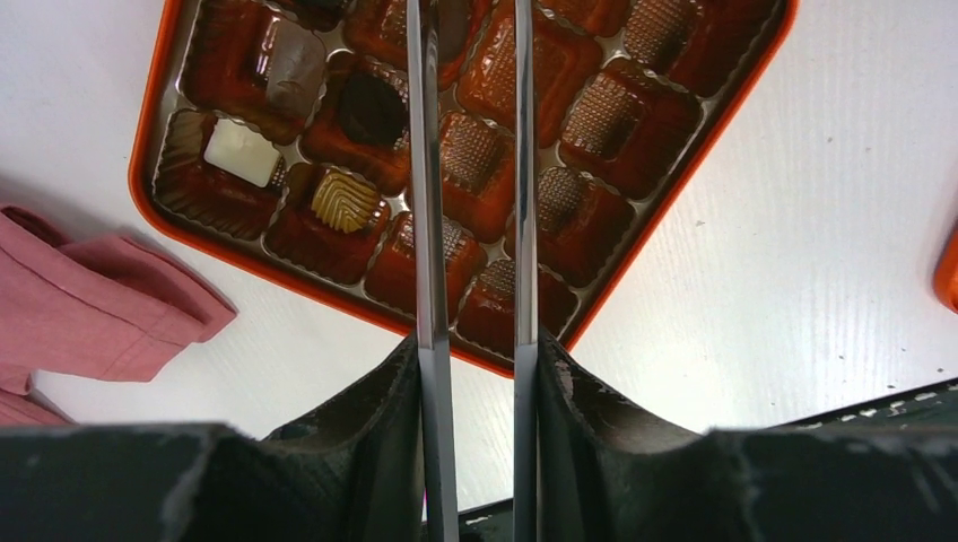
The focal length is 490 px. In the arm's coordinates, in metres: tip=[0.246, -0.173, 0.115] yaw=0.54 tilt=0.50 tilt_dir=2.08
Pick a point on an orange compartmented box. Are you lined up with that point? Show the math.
Orange compartmented box: at (318, 81)
Where the gripper would land: (478, 254)
Offset right in the picture ≈ -0.058 m
Offset up in the picture ≈ 0.072 m
Picture right, in the arm's axes = (cos(yaw), sin(yaw)) = (cos(0.54), sin(0.54)) = (0.858, 0.514)
Picture up, in the arm's axes = (-sin(yaw), cos(yaw)) = (-0.514, 0.858)
Move = offset right × picture right + offset up × picture up = -0.058 × (0.858, 0.514) + 0.072 × (-0.514, 0.858) = (-0.087, 0.032) m
Goal = tip + move = (0.246, -0.173) + (-0.087, 0.032) = (0.159, -0.141) m
Length of the move = √((-0.087)² + 0.032²) = 0.093 m
Lined up (within 0.02 m)? 0.093 ≥ 0.02, so no
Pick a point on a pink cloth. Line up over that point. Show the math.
Pink cloth: at (107, 307)
Where the gripper would land: (478, 254)
Offset right in the picture ≈ -0.175 m
Offset up in the picture ≈ -0.026 m
Picture right, in the arm's axes = (cos(yaw), sin(yaw)) = (cos(0.54), sin(0.54)) = (0.858, 0.514)
Picture up, in the arm's axes = (-sin(yaw), cos(yaw)) = (-0.514, 0.858)
Move = offset right × picture right + offset up × picture up = -0.175 × (0.858, 0.514) + (-0.026) × (-0.514, 0.858) = (-0.137, -0.112) m
Goal = tip + move = (0.246, -0.173) + (-0.137, -0.112) = (0.109, -0.285) m
Length of the move = √((-0.137)² + (-0.112)²) = 0.177 m
Lined up before the move (within 0.02 m)? 0.177 ≥ 0.02, so no
